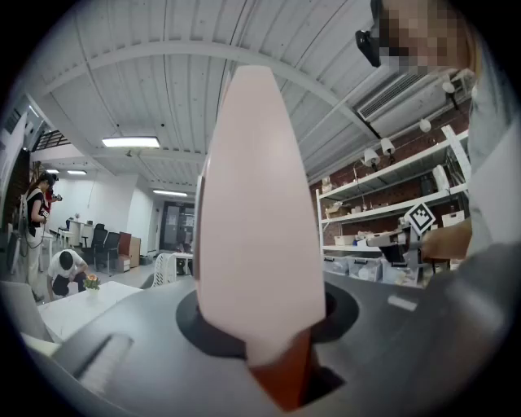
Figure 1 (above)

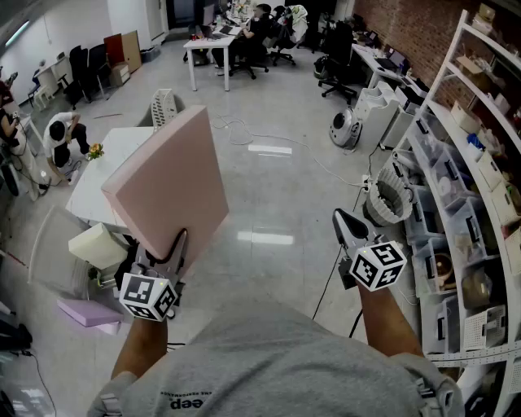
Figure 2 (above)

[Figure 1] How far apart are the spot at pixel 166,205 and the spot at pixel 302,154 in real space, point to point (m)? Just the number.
5.30
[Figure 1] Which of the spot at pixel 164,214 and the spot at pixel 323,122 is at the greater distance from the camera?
spot at pixel 164,214
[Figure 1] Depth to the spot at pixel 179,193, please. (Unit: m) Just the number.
3.53
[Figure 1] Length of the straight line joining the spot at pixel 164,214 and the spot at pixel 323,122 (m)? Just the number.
5.90
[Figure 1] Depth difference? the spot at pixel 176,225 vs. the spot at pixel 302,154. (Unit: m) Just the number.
1.80
